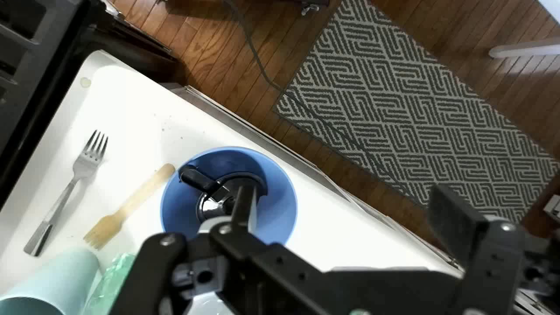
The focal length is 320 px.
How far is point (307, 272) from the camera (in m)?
0.087
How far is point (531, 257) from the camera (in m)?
0.110
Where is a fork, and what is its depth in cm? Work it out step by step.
Position in the image: (88, 161)
Opposite edges: (29, 254), (104, 135)
Apparent span = √((104 - 29)² + (254 - 135)²) = 141 px
Physical span ≈ 19.5 cm
Distance from the camera = focal length · physical span / apparent span = 320 · 19.5 / 141 = 44.3 cm
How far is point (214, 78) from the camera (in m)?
1.320
